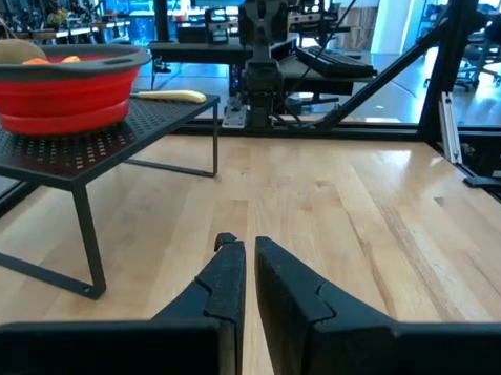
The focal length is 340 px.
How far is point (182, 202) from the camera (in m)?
0.52
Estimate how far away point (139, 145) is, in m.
0.36
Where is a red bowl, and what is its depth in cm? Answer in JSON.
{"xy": [56, 98], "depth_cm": 31.6}
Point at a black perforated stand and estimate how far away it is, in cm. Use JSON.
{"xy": [60, 163], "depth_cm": 30.9}
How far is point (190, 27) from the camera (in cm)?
124.3
